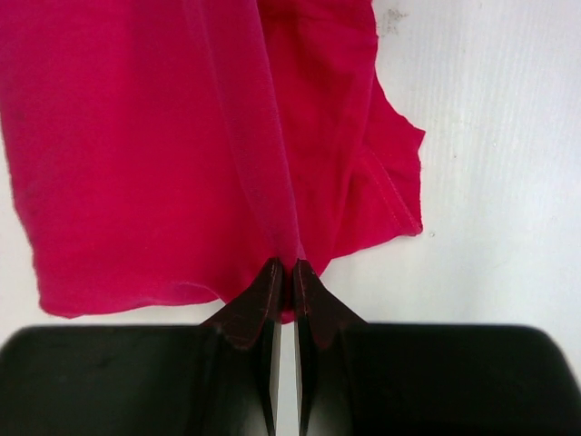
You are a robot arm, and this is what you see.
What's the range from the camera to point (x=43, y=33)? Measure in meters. 0.202 m
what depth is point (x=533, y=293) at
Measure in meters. 0.242 m
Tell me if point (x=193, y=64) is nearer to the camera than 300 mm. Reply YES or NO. YES
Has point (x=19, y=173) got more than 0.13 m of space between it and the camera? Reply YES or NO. YES
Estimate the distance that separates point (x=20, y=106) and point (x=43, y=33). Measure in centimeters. 4.5 cm
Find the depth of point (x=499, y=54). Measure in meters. 0.225 m
